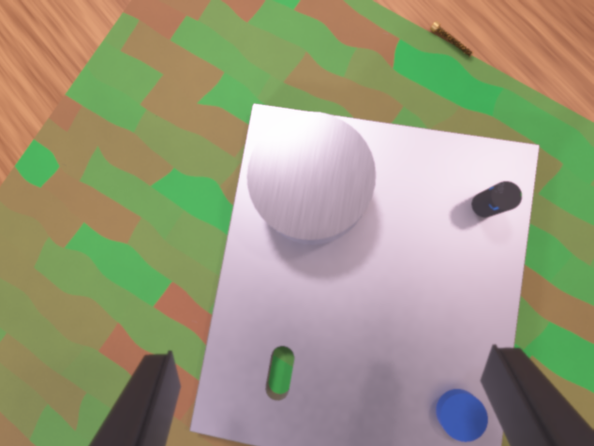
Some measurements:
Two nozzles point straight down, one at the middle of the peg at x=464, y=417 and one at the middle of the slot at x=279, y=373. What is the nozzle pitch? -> Approx. 3.0 inches
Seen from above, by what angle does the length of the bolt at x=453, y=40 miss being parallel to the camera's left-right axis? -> Approx. 43°
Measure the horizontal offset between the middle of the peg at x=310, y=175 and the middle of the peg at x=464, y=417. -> Approx. 4.4 inches
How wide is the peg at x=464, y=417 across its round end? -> Approx. 0.7 inches
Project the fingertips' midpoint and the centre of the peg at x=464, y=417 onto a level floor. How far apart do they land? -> Approx. 2.4 inches
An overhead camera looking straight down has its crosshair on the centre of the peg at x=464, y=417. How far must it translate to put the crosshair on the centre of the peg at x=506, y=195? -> Approx. 3.5 inches
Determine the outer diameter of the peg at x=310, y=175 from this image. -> Approx. 2.0 inches
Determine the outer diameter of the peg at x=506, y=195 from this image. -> Approx. 0.5 inches
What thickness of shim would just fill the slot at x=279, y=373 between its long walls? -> Approx. 0.4 inches
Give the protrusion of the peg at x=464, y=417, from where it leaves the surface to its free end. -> Approx. 0.3 inches
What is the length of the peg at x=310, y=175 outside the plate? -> Approx. 1.2 inches
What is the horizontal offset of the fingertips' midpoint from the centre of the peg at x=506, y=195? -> Approx. 3.5 inches
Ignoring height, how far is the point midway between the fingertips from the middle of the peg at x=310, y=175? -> Approx. 2.6 inches
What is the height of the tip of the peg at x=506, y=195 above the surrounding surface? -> Approx. 0.9 inches
